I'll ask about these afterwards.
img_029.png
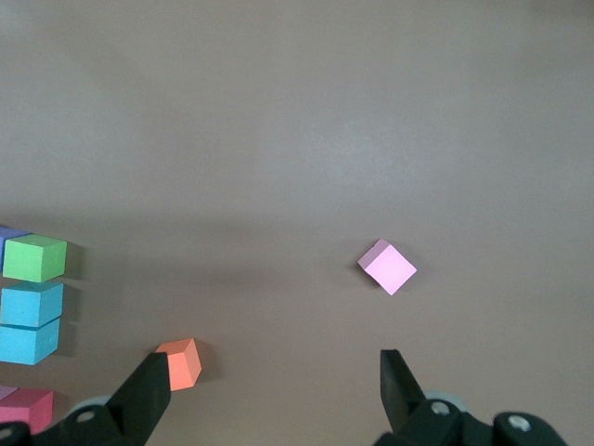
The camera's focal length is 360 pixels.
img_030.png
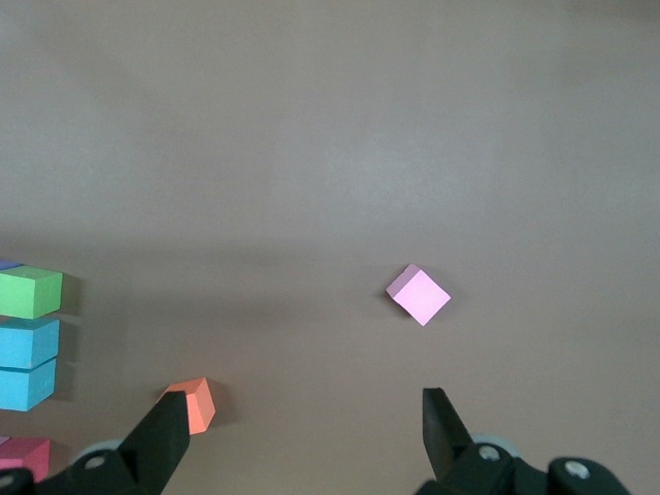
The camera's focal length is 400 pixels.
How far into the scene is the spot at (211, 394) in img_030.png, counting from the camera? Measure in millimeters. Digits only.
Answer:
647
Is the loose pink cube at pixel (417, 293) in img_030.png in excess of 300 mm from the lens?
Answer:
Yes
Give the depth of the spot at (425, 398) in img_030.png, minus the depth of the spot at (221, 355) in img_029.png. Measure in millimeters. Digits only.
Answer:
-501
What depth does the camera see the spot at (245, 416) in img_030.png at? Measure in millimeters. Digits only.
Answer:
652
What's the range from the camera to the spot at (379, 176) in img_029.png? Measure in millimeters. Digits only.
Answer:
613
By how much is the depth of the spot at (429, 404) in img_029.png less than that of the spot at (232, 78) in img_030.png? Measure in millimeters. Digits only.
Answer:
486
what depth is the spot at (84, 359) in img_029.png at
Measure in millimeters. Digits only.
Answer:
645
